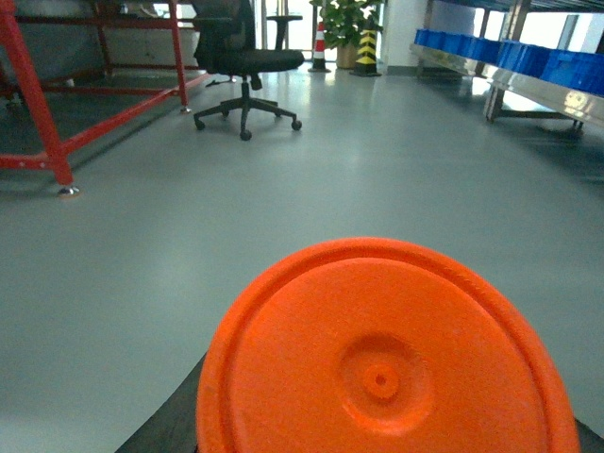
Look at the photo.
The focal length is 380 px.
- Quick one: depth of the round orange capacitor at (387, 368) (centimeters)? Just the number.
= 7.2
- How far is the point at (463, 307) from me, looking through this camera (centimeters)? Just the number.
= 7.0
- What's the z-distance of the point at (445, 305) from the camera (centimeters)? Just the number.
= 7.0
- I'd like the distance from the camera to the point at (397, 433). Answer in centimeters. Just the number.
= 6.9
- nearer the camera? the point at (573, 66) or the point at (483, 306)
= point at (483, 306)
